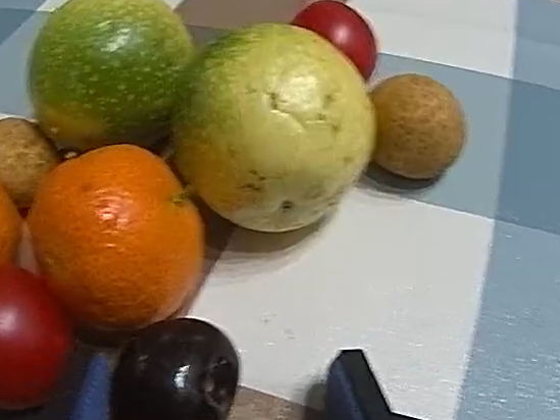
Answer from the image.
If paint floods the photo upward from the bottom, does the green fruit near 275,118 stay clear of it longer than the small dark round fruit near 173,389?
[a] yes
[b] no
[a] yes
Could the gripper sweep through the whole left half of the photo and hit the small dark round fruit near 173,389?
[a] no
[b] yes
[b] yes
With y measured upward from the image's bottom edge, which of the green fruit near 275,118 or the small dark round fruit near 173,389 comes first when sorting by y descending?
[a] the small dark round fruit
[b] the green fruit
[b] the green fruit
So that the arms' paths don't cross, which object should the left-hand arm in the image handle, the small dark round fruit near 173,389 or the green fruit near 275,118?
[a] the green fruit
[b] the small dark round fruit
[b] the small dark round fruit
